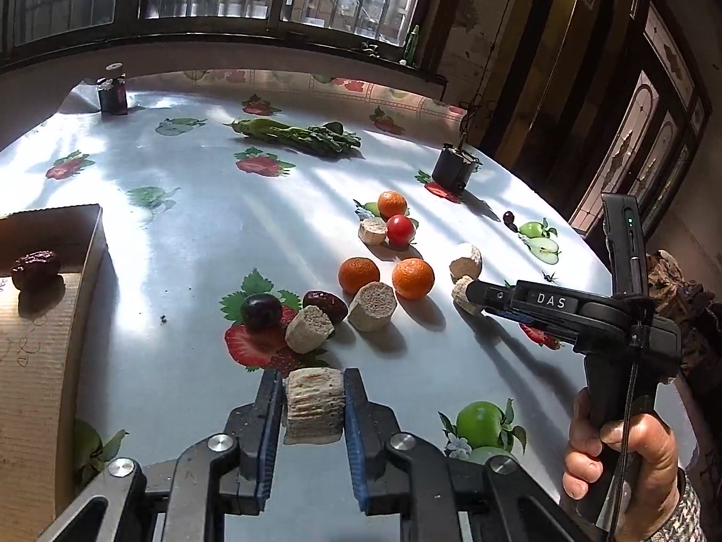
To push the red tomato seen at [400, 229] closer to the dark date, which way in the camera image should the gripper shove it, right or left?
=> left
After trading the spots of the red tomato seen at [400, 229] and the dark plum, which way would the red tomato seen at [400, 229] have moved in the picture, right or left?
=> left
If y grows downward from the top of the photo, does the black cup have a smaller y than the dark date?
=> yes
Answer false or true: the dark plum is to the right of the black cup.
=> false
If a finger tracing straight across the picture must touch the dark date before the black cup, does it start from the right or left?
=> left
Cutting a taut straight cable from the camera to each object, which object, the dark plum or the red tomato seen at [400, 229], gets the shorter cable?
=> the dark plum
